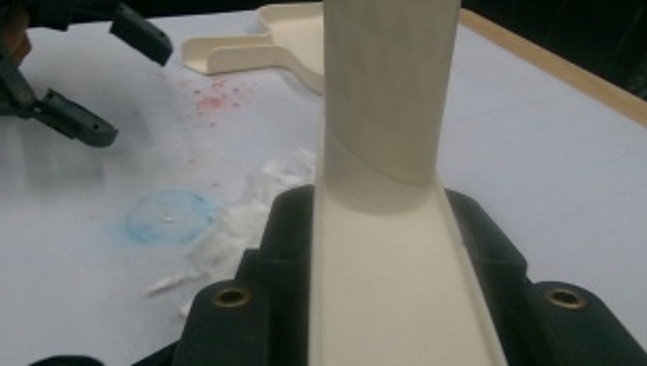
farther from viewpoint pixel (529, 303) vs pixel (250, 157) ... pixel (250, 157)
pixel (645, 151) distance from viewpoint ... 14.3 inches
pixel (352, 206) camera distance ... 3.7 inches
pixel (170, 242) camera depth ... 9.6 inches
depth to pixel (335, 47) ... 3.4 inches
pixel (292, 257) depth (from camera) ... 3.2 inches
